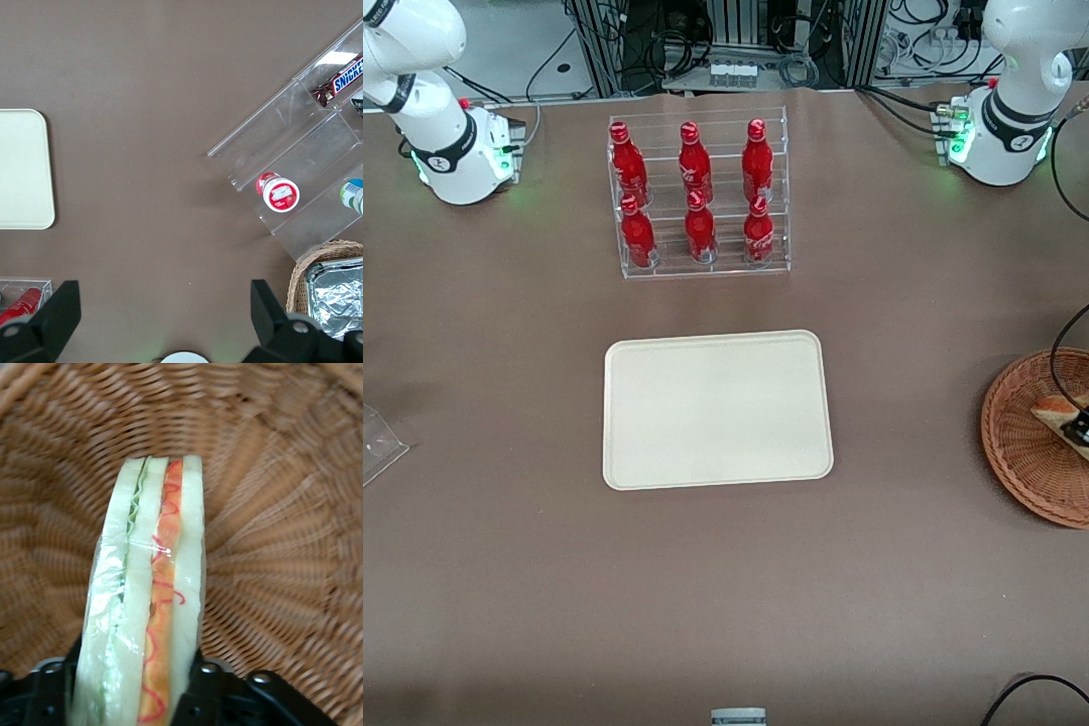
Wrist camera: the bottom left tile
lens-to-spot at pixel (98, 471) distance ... 19.9 centimetres
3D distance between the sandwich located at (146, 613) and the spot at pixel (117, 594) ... 1.5 centimetres
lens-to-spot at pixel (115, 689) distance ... 11.1 centimetres
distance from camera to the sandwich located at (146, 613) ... 12.5 centimetres
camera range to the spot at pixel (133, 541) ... 14.0 centimetres
